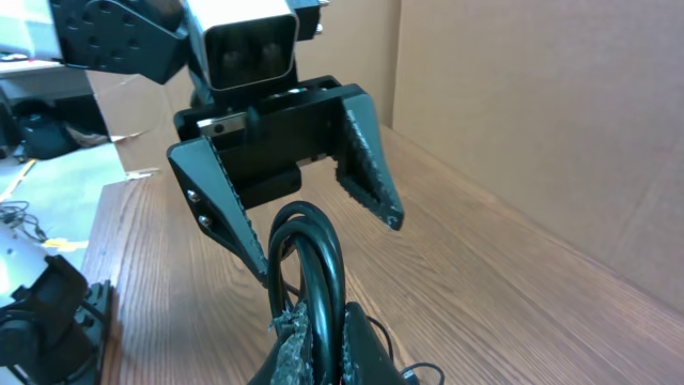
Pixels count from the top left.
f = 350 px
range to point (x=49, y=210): 264 cm
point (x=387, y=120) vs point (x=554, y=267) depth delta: 58 cm
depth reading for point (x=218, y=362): 45 cm
